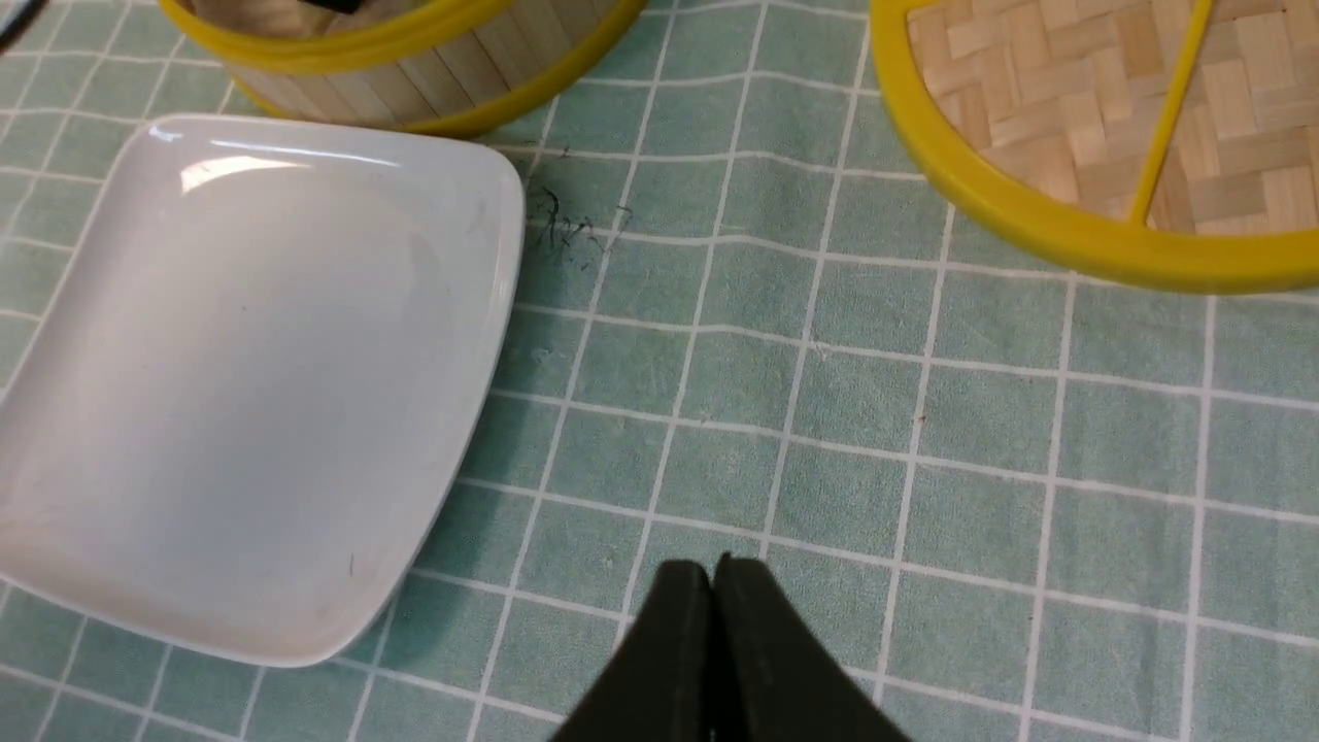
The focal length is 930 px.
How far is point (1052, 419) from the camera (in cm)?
34.3
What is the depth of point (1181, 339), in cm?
34.0
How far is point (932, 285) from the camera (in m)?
0.37
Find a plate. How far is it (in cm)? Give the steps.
Location: (240, 410)
Opposite edges: (158, 638), (339, 126)
Apparent size = √((339 - 158)² + (638 - 126)²) = 543 px
Actual size ≈ 24.6 cm
Depth = focal length · actual size / apparent size = 930 · 24.6 / 543 = 42.1 cm
